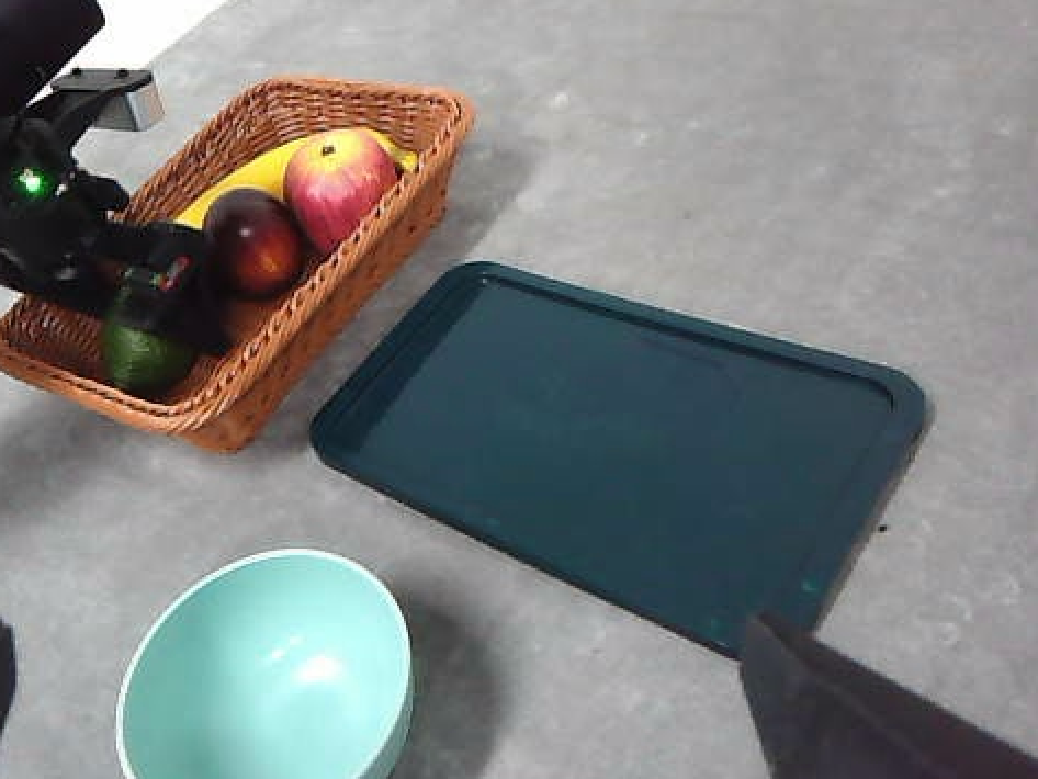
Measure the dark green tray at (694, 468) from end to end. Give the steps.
Actual span ≈ 26.8 cm
Opposite edges: (400, 323), (860, 535)
Span in pixels = √((860 − 400)² + (535 − 323)²) = 507 px
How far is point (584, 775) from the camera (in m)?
0.384
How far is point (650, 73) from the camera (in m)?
0.700
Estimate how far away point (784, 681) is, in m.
0.109
